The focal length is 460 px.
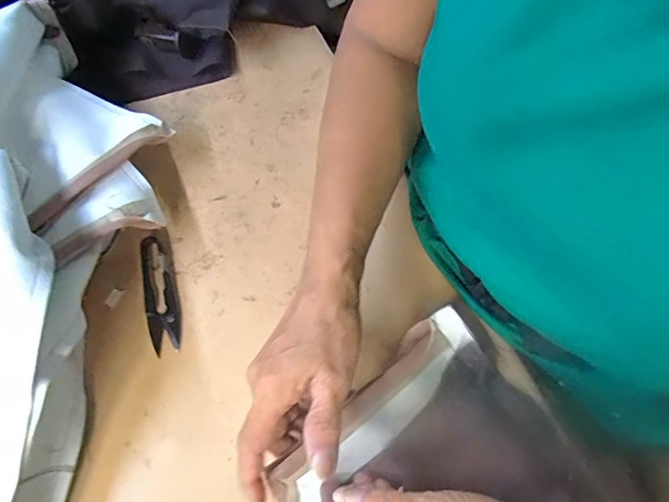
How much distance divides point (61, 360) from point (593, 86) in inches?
12.76

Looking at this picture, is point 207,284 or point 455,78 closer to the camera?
point 455,78

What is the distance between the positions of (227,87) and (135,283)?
0.738 feet

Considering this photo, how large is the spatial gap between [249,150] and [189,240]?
10.5cm

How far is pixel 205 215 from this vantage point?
398 millimetres

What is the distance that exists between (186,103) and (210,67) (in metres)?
0.052

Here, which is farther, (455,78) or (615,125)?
(455,78)

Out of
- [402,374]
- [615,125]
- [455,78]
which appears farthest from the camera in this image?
[402,374]

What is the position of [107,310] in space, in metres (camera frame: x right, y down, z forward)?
(-0.180, 0.046, 0.358)

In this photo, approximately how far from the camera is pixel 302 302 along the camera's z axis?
0.277 metres

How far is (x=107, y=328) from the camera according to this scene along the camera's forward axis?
0.350m

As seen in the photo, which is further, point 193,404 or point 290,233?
point 290,233

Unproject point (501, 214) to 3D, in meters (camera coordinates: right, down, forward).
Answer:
(0.086, -0.019, 0.245)

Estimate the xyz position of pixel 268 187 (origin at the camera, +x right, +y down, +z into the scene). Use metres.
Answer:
(-0.059, -0.057, 0.410)

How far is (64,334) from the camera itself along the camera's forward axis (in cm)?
30.1

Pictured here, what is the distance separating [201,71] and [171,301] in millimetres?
256

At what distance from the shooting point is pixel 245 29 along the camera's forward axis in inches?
18.95

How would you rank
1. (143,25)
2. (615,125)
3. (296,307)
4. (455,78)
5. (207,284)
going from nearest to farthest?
(615,125), (455,78), (296,307), (207,284), (143,25)

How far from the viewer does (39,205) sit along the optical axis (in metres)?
0.335

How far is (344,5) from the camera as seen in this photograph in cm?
118.0

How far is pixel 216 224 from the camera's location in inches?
15.47

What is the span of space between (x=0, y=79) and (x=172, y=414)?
0.312 m

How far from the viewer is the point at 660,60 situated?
0.543 ft
